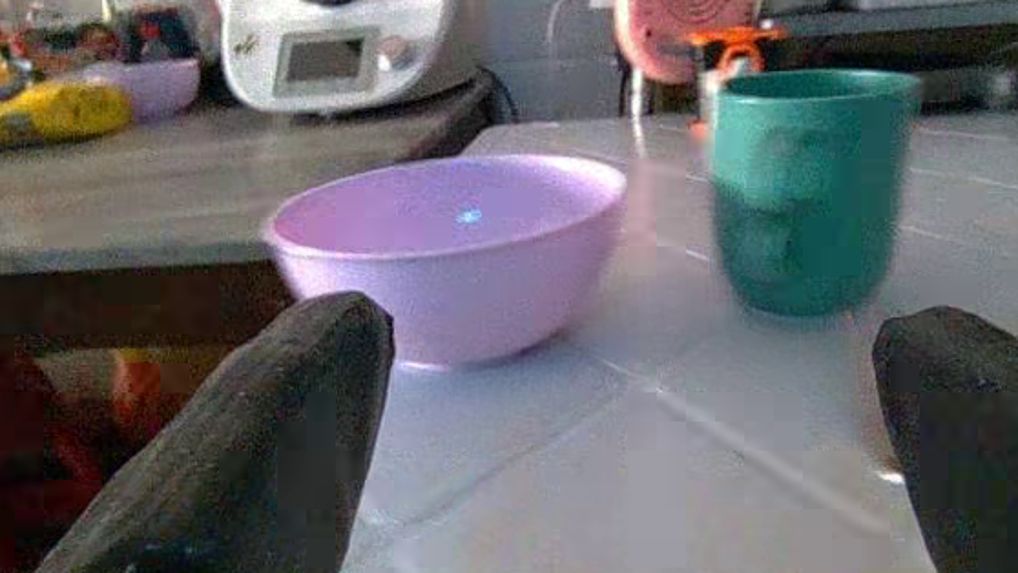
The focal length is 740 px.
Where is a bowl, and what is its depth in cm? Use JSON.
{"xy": [482, 250], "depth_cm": 25.2}
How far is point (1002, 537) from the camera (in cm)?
7.4
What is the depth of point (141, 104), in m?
0.976
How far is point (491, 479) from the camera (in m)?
0.228
